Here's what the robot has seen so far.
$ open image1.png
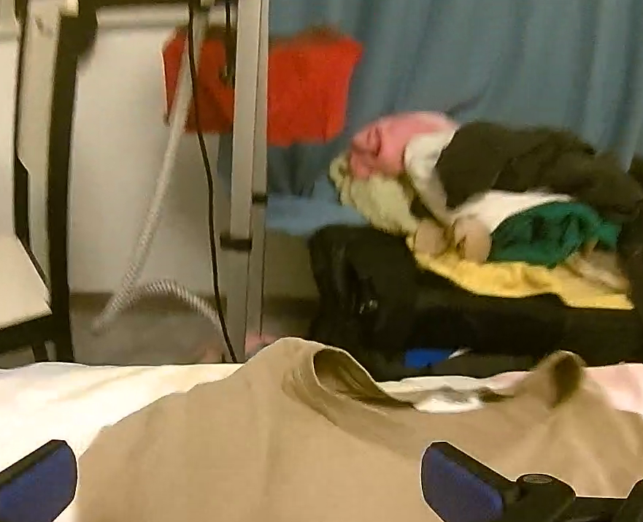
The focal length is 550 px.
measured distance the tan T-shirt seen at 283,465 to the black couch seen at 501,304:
69.0 cm
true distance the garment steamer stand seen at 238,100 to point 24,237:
63.6 cm
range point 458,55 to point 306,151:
45.6 cm
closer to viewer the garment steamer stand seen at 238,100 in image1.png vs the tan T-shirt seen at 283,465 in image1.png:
The tan T-shirt
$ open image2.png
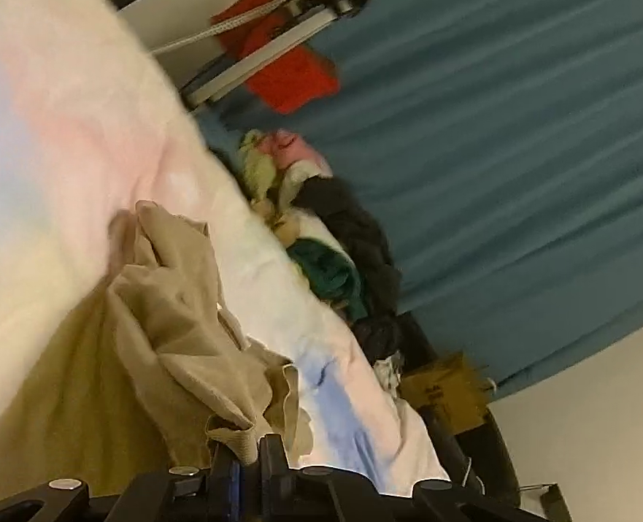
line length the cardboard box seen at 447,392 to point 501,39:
124.6 cm
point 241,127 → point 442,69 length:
68.6 cm
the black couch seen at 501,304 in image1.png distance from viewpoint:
92.2 cm
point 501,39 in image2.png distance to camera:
165.4 cm
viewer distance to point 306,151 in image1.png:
127.5 cm
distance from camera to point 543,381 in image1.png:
41.9 cm
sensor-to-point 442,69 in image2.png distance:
170.0 cm
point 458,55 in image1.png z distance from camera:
127.6 cm
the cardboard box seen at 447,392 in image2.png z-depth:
194.2 cm
